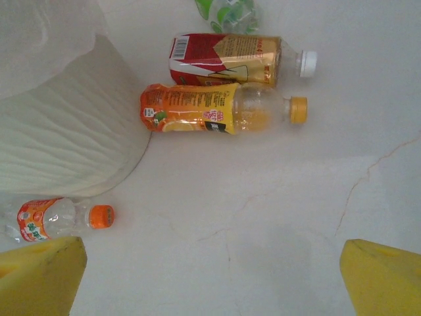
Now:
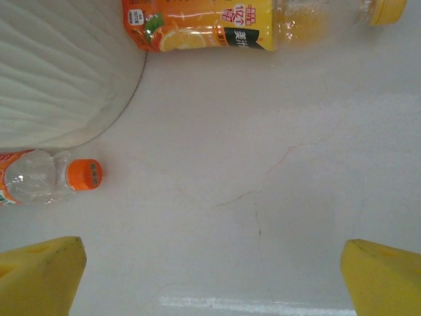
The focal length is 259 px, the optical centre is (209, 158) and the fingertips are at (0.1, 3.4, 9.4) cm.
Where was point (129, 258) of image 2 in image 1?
[131, 282]
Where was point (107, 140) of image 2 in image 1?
[119, 191]
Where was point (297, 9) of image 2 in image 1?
[247, 113]
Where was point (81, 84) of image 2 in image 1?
[109, 153]
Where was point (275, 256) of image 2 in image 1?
[240, 277]
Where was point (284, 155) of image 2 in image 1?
[245, 203]
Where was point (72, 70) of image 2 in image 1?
[106, 144]
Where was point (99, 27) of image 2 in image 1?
[126, 119]
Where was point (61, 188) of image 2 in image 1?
[84, 226]
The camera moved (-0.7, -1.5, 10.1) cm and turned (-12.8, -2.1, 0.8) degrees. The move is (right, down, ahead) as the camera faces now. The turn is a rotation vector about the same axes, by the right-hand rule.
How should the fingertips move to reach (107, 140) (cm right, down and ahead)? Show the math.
In image 1: (119, 191)
Lens distortion: small
Without the rotation = (119, 191) rotated by (12.8, 2.1, -0.8) degrees = (130, 134)
Disparity in x = 130 - 107 = 23 px
Pixels from centre = 130 - 209 = -79 px
Depth = (focal length · move right - pixels from centre · move ahead) / disparity = (259 · (-0.7) - (-79) · 10.1) / 23 = (-181.3 - (-797.9)) / 23 = 616.6 / 23 = 26.8 cm
Right of the camera = (x - centre x) · depth / focal length = (107 - 209) · 26.8 / 259 = -10.6 cm
Down from the camera = (y - centre y) · depth / focal length = (140 - 158) · 26.8 / 259 = -1.9 cm
Offset = (right, down, depth) - fingertips = (-10.6, -1.9, 26.8) - (0.1, 3.4, 9.4) = (-10.7, -5.3, 17.4) cm
Between the fingers? no
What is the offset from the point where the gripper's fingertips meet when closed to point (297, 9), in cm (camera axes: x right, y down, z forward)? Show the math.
In image 1: (247, 113)
Lens distortion: small
Without the rotation = (247, 113) rotated by (12.8, 2.1, -0.8) degrees = (259, 49)
Disparity in y = 49 - 9 = 40 px
Pixels from centre = 49 - 158 = -109 px
Depth = (focal length · move down - pixels from centre · move ahead) / disparity = (259 · (-1.5) - (-109) · 10.1) / 40 = (-388.5 - (-1100.9)) / 40 = 712.4 / 40 = 17.8 cm
Right of the camera = (x - centre x) · depth / focal length = (297 - 209) · 17.8 / 259 = 6.0 cm
Down from the camera = (y - centre y) · depth / focal length = (9 - 158) · 17.8 / 259 = -10.2 cm
Offset = (right, down, depth) - fingertips = (6.0, -10.2, 17.8) - (0.1, 3.4, 9.4) = (5.9, -13.6, 8.4) cm
Between the fingers? no
